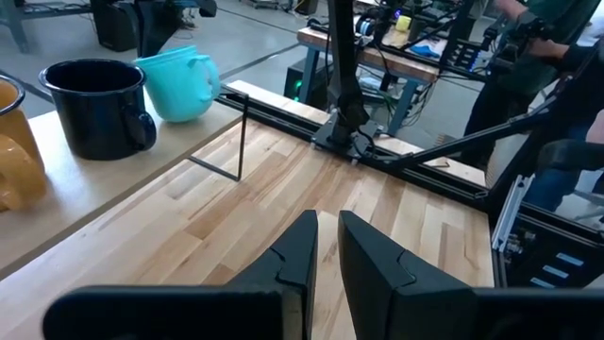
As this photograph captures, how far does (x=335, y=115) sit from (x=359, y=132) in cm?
8.2

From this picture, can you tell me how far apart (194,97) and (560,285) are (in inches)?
33.49

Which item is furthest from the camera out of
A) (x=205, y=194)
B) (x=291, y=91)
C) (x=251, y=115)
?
(x=291, y=91)

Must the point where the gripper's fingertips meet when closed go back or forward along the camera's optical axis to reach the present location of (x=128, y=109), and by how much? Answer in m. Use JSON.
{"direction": "forward", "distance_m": 0.233}

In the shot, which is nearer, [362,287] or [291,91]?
[362,287]

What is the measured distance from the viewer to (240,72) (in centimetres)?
340.9

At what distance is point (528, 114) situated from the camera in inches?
22.23

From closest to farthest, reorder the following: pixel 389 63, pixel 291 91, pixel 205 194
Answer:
1. pixel 205 194
2. pixel 389 63
3. pixel 291 91

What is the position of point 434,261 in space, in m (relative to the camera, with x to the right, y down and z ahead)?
(0.232, 0.157, 0.540)

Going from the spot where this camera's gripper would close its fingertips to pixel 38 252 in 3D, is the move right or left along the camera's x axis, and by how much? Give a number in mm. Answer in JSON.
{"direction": "left", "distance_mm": 246}

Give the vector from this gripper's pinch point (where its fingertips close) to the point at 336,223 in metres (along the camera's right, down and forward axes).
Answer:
(0.050, 0.075, 0.460)

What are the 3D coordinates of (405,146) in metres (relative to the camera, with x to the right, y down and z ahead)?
(0.282, -0.072, 0.850)

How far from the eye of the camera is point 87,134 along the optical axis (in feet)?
1.108

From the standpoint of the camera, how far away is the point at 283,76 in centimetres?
354.8

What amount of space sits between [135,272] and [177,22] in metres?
0.367

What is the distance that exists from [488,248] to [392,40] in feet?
5.200

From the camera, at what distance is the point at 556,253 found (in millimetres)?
653

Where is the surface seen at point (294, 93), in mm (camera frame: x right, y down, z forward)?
(-70, -612, 2353)

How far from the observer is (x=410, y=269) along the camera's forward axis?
0.065 metres

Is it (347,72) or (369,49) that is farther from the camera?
(369,49)

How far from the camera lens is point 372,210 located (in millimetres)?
618

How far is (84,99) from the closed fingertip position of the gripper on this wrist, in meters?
0.324

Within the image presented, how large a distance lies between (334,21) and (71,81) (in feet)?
1.448

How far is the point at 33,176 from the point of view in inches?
10.13

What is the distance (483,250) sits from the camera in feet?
1.926

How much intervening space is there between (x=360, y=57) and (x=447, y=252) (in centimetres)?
136.5

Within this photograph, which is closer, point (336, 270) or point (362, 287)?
point (362, 287)
